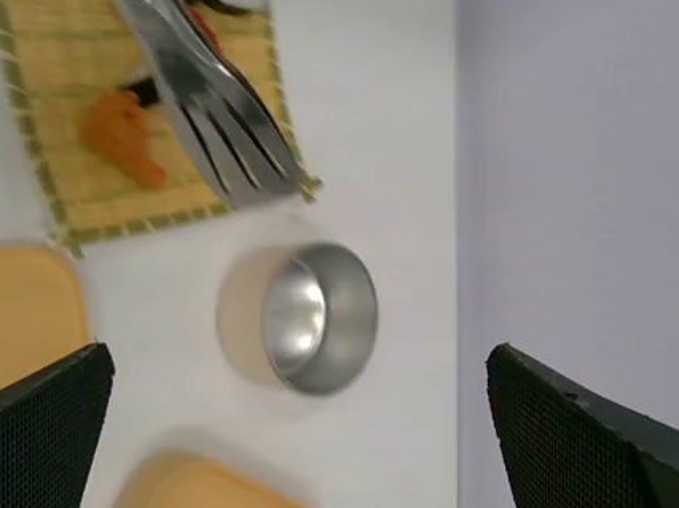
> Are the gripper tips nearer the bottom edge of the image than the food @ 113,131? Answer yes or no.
yes
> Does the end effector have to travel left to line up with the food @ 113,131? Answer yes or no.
yes
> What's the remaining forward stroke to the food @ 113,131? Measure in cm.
22.4 centimetres
